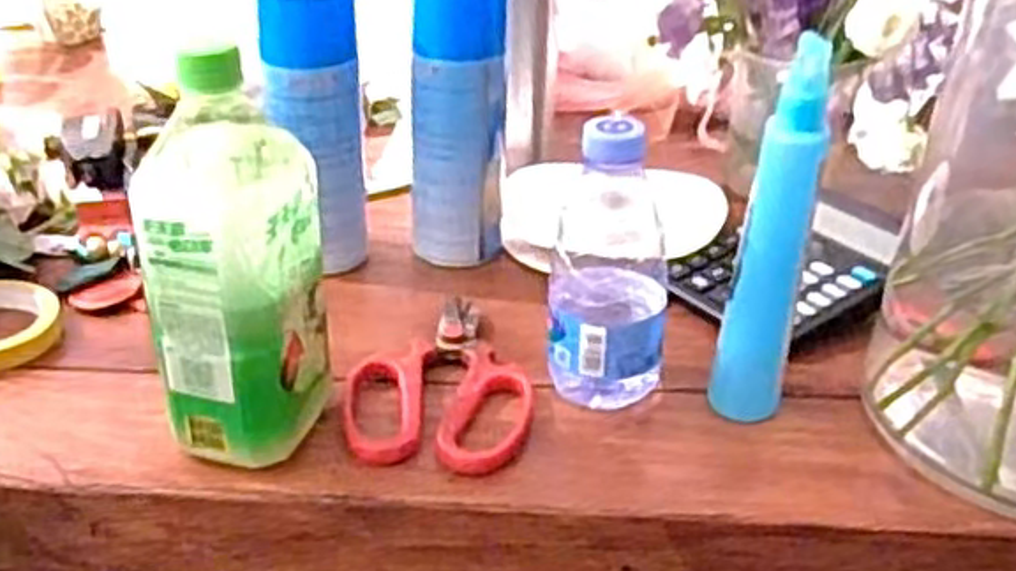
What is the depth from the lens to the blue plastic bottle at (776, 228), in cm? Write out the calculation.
Opposite edges: (814, 32), (739, 424)
Real size across the line of sight: about 20.8 cm
Size in the image = sqrt((814 - 739)^2 + (424 - 32)^2) = 399 px
Focal length: about 1080 px
Distance = focal length * real size / size in the image = 1080 * 20.8 / 399 = 56.3 cm
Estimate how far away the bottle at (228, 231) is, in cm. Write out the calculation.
Opposite edges: (212, 44), (244, 469)
Real size across the line of sight: about 21.7 cm
Size in the image = sqrt((244 - 212)^2 + (469 - 44)^2) = 426 px
Distance = focal length * real size / size in the image = 1080 * 21.7 / 426 = 55.0 cm
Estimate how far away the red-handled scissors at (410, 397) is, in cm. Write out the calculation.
Opposite edges: (341, 398), (536, 398)
Real size across the line of sight: about 11.5 cm
Size in the image = 536 - 341 = 195 px
Distance = focal length * real size / size in the image = 1080 * 11.5 / 195 = 63.7 cm
